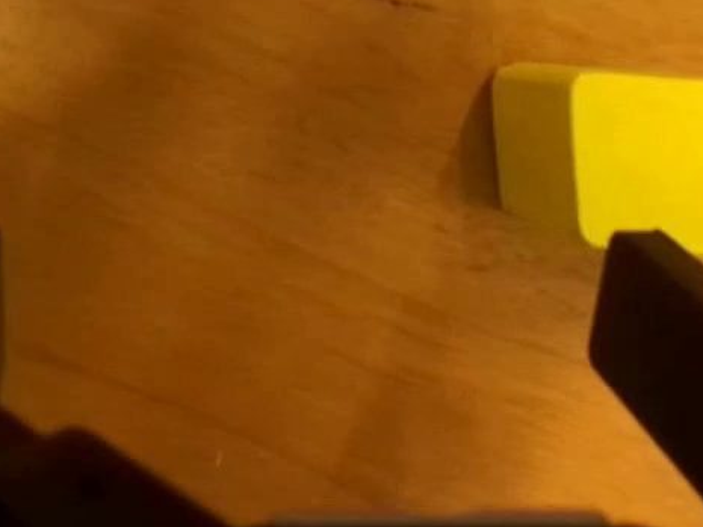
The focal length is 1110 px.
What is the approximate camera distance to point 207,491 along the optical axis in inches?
8.51

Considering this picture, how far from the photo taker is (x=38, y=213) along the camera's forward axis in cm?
20.1

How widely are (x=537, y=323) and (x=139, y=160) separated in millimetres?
83

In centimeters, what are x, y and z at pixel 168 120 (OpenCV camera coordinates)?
(-3.4, -2.7, 20.5)

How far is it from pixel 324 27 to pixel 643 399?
90 mm

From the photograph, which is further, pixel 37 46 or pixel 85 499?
pixel 37 46

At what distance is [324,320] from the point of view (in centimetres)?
21.7

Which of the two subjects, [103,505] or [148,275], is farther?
[148,275]

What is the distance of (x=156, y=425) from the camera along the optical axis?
212 mm

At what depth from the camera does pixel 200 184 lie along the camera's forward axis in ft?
0.68

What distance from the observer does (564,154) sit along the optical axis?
0.637ft

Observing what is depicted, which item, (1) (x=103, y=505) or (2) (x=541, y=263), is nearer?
(1) (x=103, y=505)

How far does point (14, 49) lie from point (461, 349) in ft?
0.34

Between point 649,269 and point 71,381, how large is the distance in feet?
0.34

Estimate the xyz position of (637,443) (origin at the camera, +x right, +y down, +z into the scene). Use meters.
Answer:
(0.054, 0.035, 0.236)

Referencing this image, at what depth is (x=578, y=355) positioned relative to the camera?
0.23 m

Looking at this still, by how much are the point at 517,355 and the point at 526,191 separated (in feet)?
0.12

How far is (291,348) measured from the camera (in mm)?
216

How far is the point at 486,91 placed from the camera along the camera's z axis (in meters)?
0.22

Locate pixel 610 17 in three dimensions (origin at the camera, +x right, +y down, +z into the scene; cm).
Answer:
(4.8, -4.7, 22.4)

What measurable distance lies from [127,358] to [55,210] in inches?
1.24
